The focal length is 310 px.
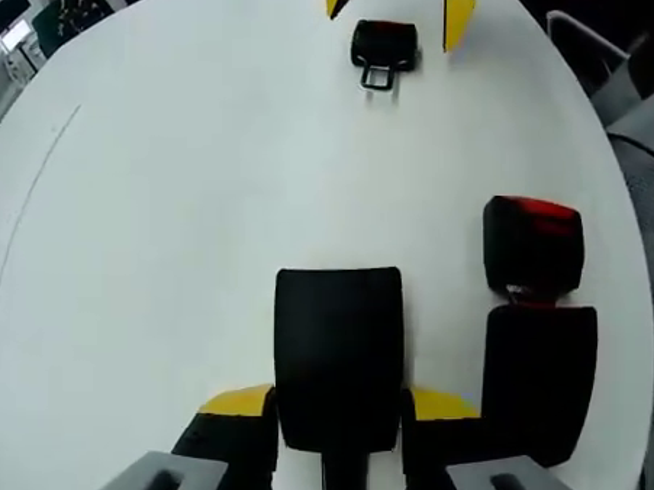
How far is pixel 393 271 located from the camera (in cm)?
11.1

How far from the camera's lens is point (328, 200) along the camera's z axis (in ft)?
0.54

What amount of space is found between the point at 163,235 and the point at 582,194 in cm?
26.9

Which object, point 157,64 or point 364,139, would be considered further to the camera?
point 157,64

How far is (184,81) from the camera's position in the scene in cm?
23.0

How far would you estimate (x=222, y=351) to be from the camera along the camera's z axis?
14.0 cm

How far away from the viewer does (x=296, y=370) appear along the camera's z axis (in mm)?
101

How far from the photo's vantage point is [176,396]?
0.13 m

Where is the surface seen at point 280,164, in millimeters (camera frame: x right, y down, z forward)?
(-28, -48, 178)

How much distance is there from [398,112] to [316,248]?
0.11m

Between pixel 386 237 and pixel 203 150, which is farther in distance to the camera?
pixel 203 150

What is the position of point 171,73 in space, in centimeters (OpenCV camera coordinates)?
(-15.6, -17.0, 24.2)

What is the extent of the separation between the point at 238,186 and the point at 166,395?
0.13 m

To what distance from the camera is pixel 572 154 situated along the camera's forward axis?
0.16m

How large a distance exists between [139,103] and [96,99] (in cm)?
10.9

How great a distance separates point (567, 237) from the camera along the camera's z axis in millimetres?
111

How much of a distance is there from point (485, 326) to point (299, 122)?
6.42 inches

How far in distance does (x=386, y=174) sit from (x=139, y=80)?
28.6 cm

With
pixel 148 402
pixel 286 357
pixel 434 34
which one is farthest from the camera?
pixel 434 34

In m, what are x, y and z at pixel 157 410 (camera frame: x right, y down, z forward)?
(-0.092, 0.090, 0.130)

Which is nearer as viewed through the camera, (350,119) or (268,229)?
(268,229)

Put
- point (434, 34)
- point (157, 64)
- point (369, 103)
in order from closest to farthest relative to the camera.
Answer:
point (369, 103) < point (434, 34) < point (157, 64)

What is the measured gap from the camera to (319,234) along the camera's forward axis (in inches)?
6.19
